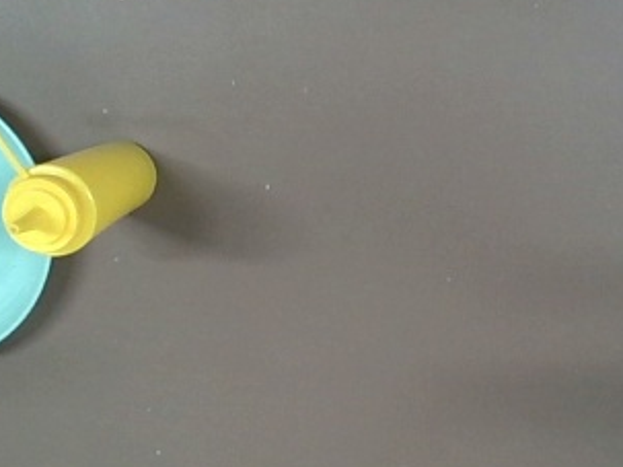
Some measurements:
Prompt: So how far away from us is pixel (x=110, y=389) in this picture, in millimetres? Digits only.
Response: 584

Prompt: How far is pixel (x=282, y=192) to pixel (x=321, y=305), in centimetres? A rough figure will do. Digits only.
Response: 8

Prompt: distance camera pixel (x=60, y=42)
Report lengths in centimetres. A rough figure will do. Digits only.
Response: 54

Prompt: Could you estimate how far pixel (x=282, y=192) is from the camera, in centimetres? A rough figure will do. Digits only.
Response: 55

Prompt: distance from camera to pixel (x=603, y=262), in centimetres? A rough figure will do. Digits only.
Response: 54

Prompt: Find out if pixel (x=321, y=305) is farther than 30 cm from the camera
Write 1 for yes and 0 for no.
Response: 1

